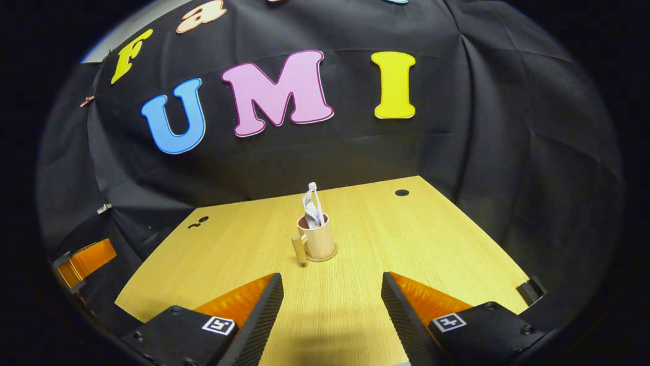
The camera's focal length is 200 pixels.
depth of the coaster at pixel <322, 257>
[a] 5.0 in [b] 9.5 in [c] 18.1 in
c
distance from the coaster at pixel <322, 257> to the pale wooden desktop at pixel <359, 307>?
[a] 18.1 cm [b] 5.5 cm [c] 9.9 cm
a
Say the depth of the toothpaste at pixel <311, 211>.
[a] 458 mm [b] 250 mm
a
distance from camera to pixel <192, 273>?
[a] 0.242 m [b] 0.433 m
b
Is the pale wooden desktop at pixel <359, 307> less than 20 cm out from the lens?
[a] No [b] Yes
a
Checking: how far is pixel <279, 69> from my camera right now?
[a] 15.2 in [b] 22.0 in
b
